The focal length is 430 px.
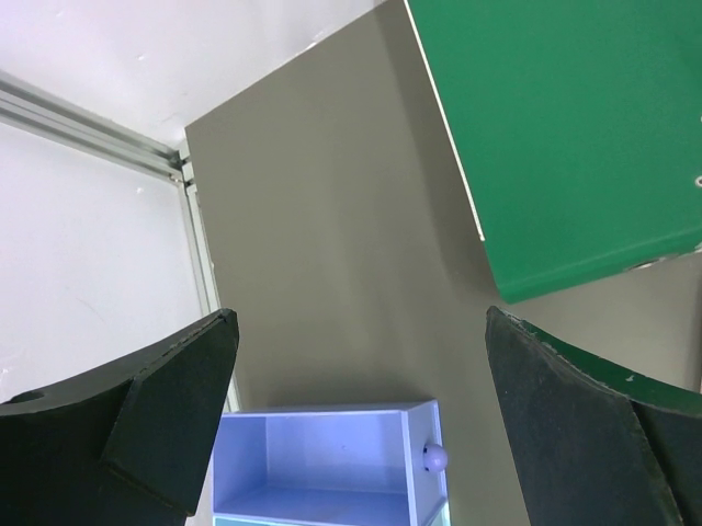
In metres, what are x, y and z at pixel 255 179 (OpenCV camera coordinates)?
(-0.105, -0.088, 0.444)

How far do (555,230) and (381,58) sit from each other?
9.72 inches

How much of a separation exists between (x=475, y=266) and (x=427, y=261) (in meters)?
0.04

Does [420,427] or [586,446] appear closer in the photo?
[586,446]

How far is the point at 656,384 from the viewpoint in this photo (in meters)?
0.08

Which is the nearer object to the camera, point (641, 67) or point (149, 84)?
point (641, 67)

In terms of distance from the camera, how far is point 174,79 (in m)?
0.42

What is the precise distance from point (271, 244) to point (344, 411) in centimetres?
19.4

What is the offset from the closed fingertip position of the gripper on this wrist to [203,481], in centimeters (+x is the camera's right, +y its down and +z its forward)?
(-4.4, 4.2, -3.0)

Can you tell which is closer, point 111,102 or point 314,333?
point 314,333

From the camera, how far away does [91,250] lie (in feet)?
1.35

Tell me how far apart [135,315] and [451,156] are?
0.34 metres

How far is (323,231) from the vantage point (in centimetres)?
40.1

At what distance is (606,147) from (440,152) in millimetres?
144

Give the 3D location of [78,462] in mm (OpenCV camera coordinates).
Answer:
(-45, 32, 68)

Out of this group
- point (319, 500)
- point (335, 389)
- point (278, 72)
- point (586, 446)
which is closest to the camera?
point (586, 446)

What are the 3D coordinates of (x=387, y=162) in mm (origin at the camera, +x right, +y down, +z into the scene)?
(28, -90, 381)

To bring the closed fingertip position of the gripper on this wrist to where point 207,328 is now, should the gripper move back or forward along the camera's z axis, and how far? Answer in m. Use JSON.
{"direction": "back", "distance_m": 0.025}

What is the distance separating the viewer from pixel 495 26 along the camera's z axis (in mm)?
274

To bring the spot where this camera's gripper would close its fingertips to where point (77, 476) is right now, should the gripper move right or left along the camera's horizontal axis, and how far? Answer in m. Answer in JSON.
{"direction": "left", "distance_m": 0.046}

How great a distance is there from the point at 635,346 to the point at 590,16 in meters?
0.21

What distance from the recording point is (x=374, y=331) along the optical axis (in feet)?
1.21

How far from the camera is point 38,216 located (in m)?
0.38

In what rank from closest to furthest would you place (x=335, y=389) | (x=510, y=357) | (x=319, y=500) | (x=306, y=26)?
(x=510, y=357)
(x=319, y=500)
(x=335, y=389)
(x=306, y=26)

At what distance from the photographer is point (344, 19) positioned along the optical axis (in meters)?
0.41

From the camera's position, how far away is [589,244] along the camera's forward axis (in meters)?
0.24

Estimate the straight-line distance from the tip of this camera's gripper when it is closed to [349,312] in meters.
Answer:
0.23
